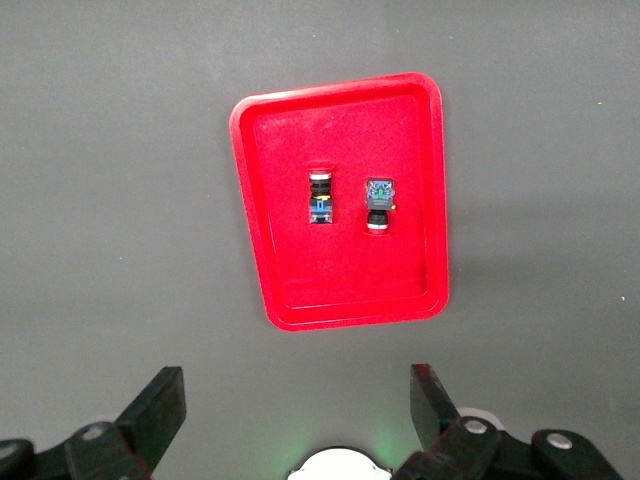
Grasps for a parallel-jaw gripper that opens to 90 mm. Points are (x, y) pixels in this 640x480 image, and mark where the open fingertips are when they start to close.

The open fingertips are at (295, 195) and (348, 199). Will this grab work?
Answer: Yes

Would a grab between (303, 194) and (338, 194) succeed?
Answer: Yes

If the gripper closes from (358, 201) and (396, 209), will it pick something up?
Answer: Yes

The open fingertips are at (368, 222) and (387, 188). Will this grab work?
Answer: No

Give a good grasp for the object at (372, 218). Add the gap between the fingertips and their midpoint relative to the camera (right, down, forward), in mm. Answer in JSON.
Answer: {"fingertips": [[358, 205], [400, 205]], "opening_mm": 58, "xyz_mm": [77, -53, 533]}

